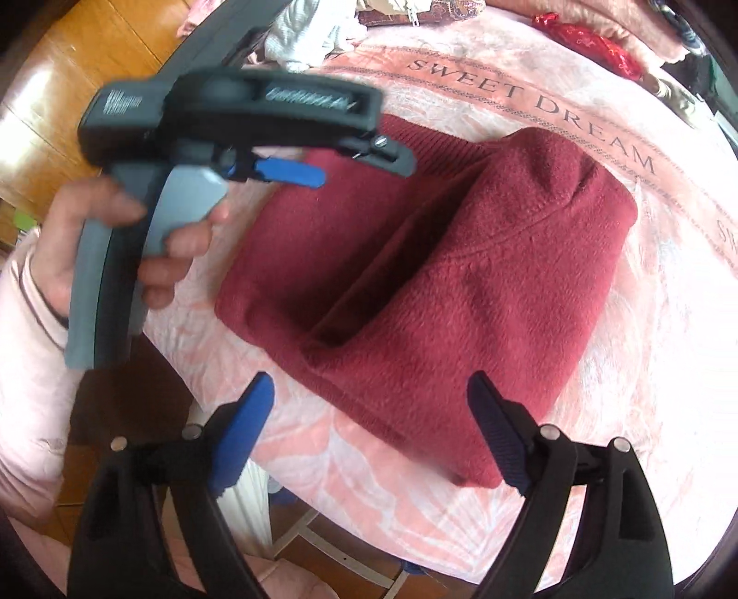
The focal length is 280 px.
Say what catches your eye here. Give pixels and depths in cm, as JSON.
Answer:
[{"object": "folded panel", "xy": [498, 277], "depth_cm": 16.4}]

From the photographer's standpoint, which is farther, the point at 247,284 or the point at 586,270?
the point at 247,284

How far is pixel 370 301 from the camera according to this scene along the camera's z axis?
213 mm

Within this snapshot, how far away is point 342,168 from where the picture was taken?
257mm

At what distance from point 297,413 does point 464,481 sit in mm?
151

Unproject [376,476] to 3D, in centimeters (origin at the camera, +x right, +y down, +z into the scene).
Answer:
(0.4, 14.2, 20.0)

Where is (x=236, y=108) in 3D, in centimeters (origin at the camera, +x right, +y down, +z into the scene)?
(-4.2, -6.1, 6.6)

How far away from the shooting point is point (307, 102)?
75 millimetres

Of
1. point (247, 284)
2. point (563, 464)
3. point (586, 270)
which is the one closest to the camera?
point (563, 464)

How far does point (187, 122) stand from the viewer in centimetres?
6.4

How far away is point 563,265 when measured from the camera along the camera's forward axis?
6.15 inches

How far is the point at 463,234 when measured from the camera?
0.574 feet

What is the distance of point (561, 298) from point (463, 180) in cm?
12.5

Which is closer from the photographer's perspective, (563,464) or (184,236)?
(563,464)

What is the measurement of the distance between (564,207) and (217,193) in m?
0.21

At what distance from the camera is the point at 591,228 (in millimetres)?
160

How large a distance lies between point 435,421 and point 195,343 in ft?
0.85

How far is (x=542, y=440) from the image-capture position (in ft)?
0.23
